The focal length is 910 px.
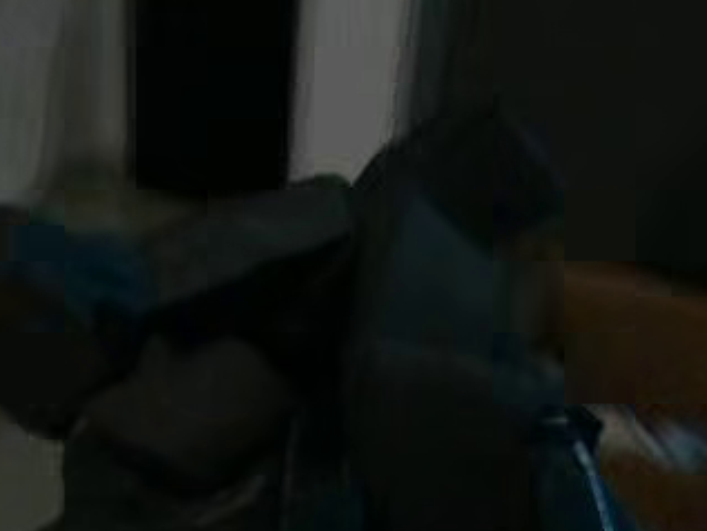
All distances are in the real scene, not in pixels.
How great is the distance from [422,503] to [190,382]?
0.111 feet

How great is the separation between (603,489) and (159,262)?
61 millimetres

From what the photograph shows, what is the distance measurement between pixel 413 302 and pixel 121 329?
0.115ft

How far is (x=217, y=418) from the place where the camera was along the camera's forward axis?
10.8cm

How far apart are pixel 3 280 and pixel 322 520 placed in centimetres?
5.1

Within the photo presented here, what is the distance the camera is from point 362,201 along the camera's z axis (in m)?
0.130

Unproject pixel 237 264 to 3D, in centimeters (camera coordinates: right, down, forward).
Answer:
(-1.5, 0.0, 11.7)

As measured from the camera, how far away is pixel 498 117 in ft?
0.467

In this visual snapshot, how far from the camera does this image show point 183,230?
0.122m

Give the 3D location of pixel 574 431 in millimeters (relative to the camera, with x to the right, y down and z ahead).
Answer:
(22, 17, 91)

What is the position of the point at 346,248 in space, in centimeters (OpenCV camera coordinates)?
(-0.1, -0.2, 12.4)

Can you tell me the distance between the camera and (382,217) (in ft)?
0.395

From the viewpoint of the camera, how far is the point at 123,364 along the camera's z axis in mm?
109

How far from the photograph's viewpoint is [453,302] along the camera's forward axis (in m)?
0.119

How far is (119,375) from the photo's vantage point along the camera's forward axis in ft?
0.358

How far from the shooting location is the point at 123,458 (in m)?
0.106
